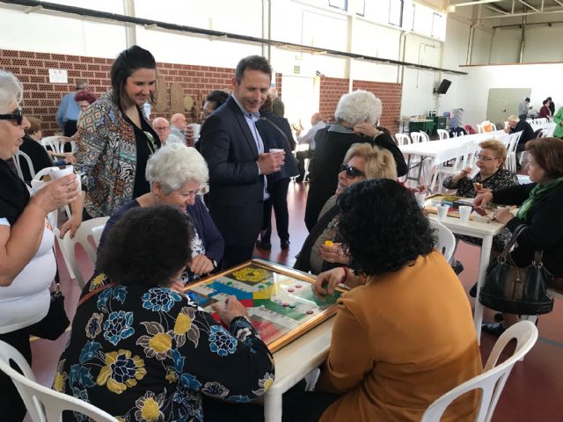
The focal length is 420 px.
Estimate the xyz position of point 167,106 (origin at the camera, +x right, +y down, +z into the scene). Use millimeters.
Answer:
(-1797, -1644, 6664)

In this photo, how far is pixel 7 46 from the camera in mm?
5012

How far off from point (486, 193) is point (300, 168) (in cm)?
497

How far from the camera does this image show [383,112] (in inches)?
462

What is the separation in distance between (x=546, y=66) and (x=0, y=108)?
625 inches

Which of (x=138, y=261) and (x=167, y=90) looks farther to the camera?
(x=167, y=90)

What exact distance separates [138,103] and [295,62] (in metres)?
7.25

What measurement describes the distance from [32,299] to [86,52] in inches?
205

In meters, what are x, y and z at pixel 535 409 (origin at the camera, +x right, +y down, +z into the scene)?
(1.28, 1.00, 2.14)

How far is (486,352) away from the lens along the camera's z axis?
8.63 feet

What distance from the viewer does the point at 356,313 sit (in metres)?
1.13

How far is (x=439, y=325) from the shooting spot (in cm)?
112

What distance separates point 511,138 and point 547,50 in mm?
10590

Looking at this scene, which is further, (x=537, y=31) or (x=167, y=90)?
(x=537, y=31)

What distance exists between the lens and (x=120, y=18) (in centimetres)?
586

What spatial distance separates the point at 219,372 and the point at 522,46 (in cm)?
1904

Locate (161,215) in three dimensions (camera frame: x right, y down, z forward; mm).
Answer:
(-324, 13, 1140)

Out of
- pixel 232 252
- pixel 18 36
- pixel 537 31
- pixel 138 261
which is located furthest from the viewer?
pixel 537 31

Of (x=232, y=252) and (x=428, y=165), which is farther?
(x=428, y=165)

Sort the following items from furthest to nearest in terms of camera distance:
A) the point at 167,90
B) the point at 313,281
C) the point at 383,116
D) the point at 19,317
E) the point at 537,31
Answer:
the point at 537,31 → the point at 383,116 → the point at 167,90 → the point at 313,281 → the point at 19,317

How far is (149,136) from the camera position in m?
2.25

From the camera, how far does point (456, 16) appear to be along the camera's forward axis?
14062 millimetres

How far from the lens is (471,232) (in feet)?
8.59
